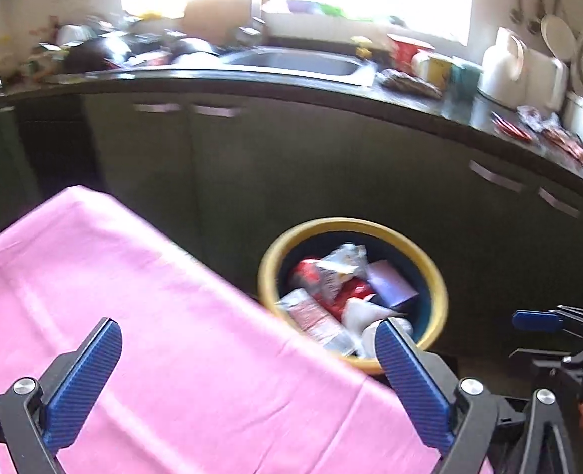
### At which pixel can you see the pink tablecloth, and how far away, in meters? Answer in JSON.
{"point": [130, 309], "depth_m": 0.24}

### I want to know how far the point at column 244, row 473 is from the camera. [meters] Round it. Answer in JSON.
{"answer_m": 0.15}

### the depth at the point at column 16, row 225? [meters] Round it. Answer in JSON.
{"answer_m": 0.27}

